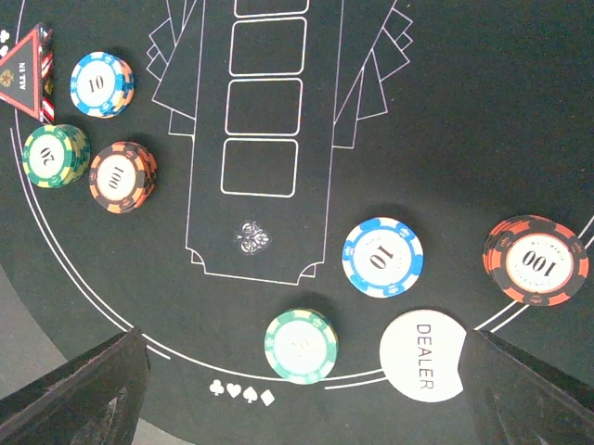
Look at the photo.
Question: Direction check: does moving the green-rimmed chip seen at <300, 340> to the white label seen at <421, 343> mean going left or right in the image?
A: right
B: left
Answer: A: right

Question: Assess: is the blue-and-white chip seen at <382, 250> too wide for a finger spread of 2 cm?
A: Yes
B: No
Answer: A: Yes

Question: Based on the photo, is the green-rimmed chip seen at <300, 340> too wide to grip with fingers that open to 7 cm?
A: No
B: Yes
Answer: A: No

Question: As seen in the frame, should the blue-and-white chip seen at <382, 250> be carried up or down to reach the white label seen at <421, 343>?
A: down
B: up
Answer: A: down

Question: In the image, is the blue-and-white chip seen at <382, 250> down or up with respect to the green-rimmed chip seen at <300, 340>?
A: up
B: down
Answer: A: up

